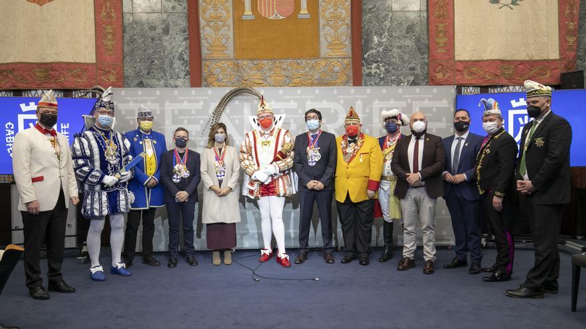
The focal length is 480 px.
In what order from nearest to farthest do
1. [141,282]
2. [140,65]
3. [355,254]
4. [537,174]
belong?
[537,174] < [141,282] < [355,254] < [140,65]

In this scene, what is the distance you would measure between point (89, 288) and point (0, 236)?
117 inches

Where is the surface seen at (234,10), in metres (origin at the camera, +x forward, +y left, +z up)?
(6.50, 0.79, 2.07)

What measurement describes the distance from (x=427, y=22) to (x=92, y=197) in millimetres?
4885

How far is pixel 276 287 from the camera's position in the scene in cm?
405

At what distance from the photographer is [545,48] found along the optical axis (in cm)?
652

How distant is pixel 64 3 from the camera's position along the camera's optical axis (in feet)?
21.0

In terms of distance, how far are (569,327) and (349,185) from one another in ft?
7.84

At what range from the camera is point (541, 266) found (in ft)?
11.7

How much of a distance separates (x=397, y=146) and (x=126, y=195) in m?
2.67

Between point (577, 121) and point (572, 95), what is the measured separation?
1.02ft

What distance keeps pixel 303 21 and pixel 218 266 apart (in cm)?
353

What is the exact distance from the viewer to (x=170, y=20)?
6.64m

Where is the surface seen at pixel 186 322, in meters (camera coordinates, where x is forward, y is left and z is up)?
(3.20, 0.71, -1.05)

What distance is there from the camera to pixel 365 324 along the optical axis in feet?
10.2

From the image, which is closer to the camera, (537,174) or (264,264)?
(537,174)

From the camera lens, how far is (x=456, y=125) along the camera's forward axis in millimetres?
4637

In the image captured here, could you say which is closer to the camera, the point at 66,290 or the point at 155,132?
the point at 66,290

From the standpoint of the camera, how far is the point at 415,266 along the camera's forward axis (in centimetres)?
479

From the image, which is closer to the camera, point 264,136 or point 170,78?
point 264,136

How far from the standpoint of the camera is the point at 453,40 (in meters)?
6.58

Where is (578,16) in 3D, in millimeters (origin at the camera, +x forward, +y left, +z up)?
(6574, -3887, 2014)

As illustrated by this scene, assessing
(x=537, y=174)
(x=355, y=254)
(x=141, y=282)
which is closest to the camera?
(x=537, y=174)
